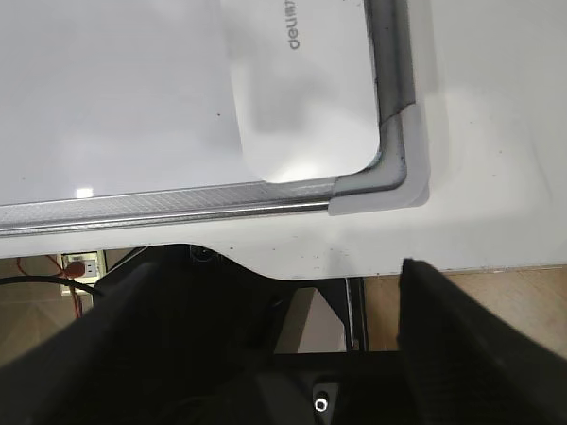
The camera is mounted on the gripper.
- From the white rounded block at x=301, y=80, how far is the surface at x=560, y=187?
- It's about 13 centimetres.
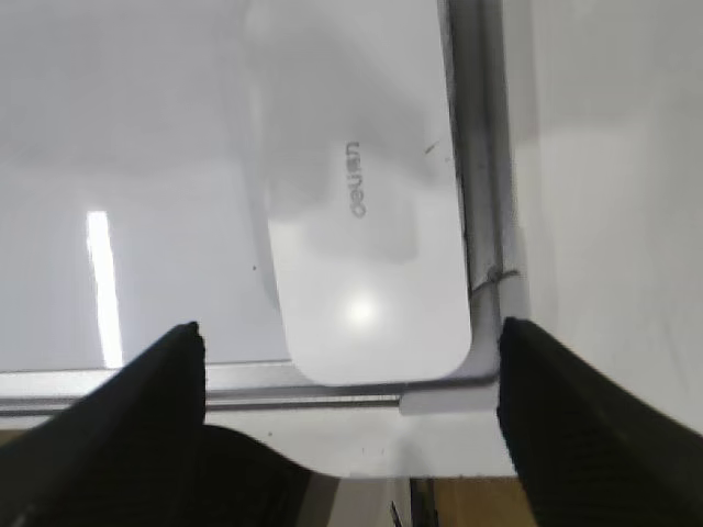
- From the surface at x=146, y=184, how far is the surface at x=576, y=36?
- It's about 17 centimetres.
